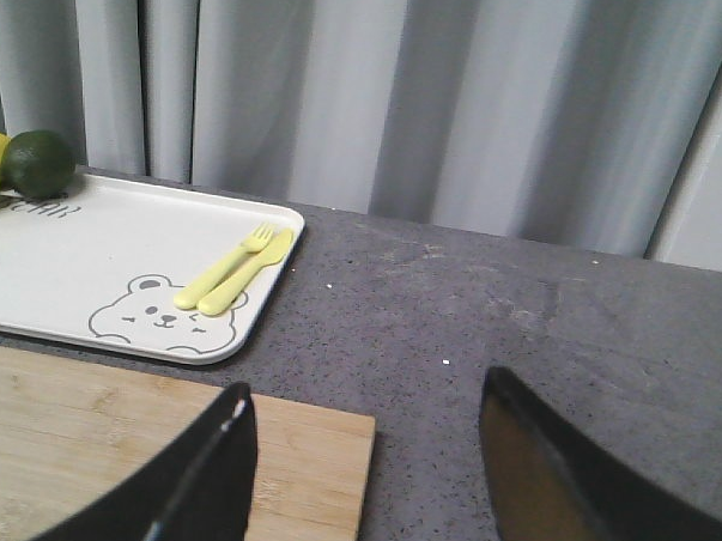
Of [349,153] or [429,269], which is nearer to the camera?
[429,269]

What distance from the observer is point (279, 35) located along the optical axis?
668 mm

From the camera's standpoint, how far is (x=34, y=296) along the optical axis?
19.22 inches

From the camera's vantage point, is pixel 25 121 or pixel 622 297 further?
pixel 25 121

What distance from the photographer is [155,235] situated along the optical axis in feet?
1.97

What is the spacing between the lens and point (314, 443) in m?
0.37

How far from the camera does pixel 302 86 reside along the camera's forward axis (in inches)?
27.20

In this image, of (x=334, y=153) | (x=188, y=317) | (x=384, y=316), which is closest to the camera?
(x=188, y=317)

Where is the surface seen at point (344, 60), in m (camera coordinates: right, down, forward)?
(-0.019, -0.239, 0.664)

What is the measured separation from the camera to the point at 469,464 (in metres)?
0.39

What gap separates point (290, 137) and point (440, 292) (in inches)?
11.62

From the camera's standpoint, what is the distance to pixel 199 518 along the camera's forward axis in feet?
0.26

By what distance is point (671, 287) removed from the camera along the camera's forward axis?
2.026ft

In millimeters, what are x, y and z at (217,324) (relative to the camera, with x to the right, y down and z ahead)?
(-117, 44, 480)

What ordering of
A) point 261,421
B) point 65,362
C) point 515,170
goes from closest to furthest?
point 261,421 → point 65,362 → point 515,170

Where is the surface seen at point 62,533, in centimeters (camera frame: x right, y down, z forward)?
(-3.4, 3.0, 6.8)

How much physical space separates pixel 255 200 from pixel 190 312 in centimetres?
24.9

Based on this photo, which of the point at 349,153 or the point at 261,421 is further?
the point at 349,153

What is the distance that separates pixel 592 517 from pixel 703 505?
0.38 m

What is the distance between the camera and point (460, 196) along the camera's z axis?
713 mm

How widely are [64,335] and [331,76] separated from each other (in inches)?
16.00

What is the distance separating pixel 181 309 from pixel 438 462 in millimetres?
245

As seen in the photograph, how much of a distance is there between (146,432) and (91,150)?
0.51 m
